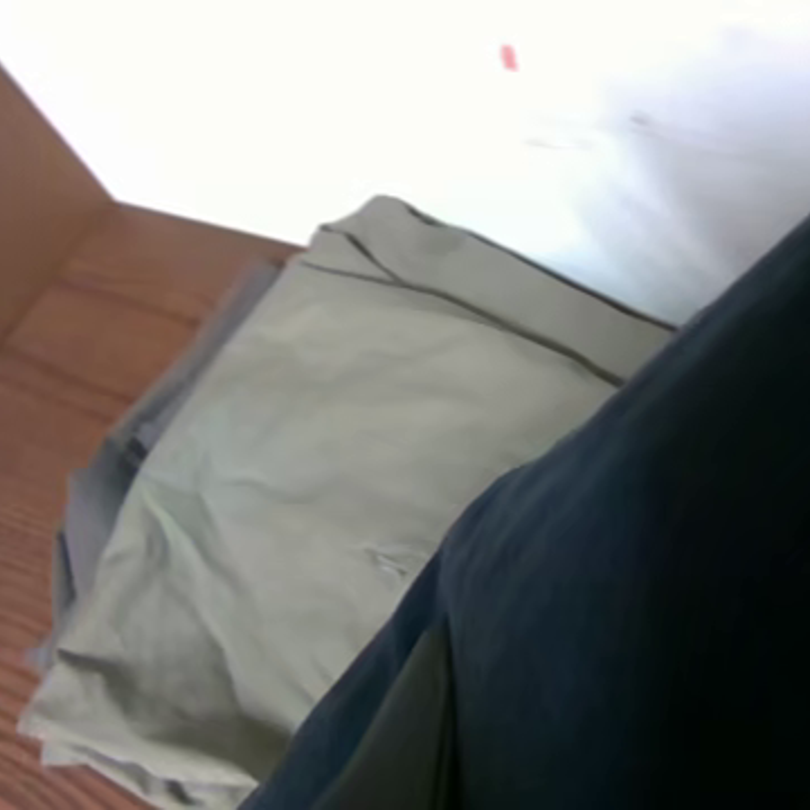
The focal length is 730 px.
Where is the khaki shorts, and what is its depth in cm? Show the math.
Pixel: (327, 487)
Edges: (51, 763), (519, 255)
Apparent size = √((519 - 51)² + (763 - 255)²) = 691 px
Physical size ≈ 30.7 cm
Depth = focal length × physical size / apparent size = 730 × 30.7 / 691 = 32.4 cm
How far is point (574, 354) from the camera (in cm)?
34.2
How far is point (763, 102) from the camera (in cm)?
24.8
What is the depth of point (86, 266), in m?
0.511
